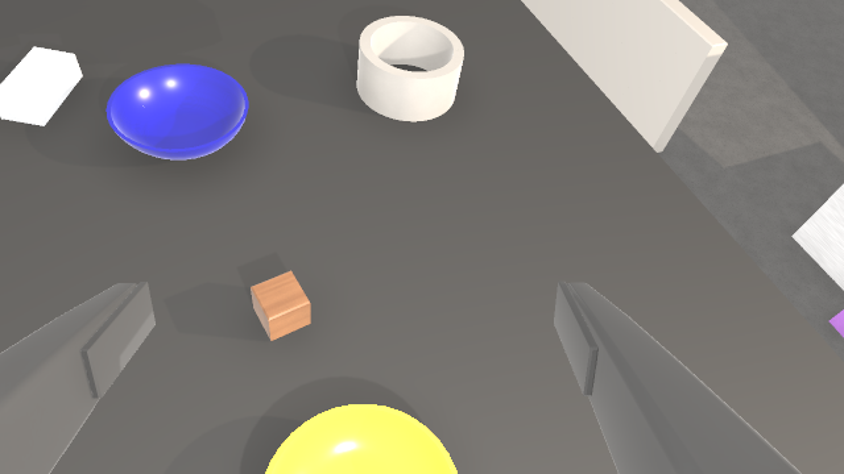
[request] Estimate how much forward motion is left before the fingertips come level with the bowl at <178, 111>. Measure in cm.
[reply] About 40.7 centimeters
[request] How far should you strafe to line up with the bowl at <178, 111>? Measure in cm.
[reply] 18.6 centimeters to the left
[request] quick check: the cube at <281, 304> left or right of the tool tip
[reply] Left
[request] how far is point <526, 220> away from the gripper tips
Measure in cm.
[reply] About 38.3 centimeters
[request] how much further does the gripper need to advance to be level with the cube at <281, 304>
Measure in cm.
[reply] About 22.5 centimeters
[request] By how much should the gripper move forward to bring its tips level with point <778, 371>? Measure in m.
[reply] About 0.247 meters
